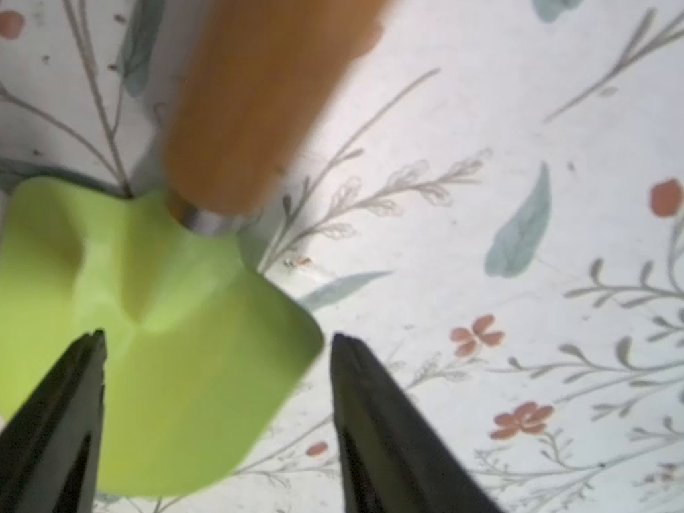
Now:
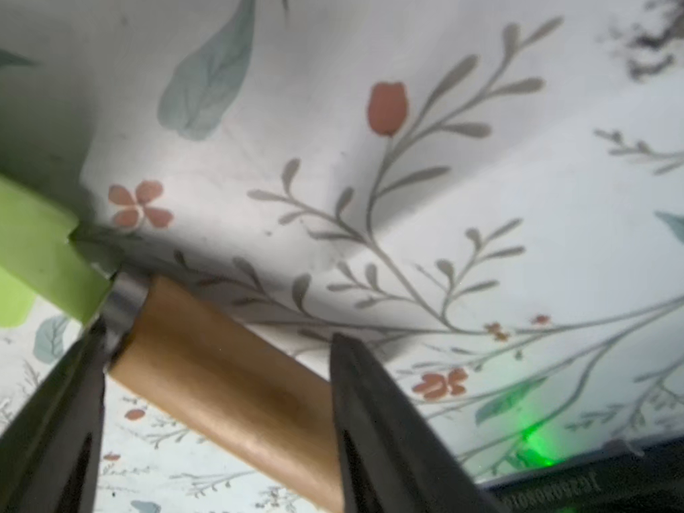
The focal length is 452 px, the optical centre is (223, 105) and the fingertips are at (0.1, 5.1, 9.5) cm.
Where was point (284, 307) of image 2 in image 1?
[610, 369]
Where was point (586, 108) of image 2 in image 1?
out of view
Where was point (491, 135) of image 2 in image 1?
out of view
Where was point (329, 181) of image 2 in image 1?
[631, 262]
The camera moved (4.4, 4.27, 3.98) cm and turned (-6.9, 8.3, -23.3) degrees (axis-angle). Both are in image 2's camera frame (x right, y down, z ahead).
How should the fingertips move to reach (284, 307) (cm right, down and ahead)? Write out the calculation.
Match in image 1: (610, 369)
Lens distortion: small, but non-square pixels can throw off triangulation
Depth ≈ 11.7 cm
Right of the camera ≈ 1.6 cm
Down from the camera ≈ 4.9 cm
Offset = (right, down, depth) - fingertips = (1.6, 4.9, 11.7) - (0.1, 5.1, 9.5) = (1.5, -0.2, 2.2) cm
Between the fingers? no
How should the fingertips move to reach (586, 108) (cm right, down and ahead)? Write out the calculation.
Match in image 1: out of view, so can't triangulate
Depth ≈ 8.1 cm
Right of the camera = (x - centre x) × depth / focal length = (586 - 223) × 8.1 / 452 = 6.5 cm
Down from the camera = (y - centre y) × depth / focal length = (108 - 105) × 8.1 / 452 = 0.1 cm
Offset = (right, down, depth) - fingertips = (6.5, 0.1, 8.1) - (0.1, 5.1, 9.5) = (6.4, -5.0, -1.4) cm
Between the fingers? no
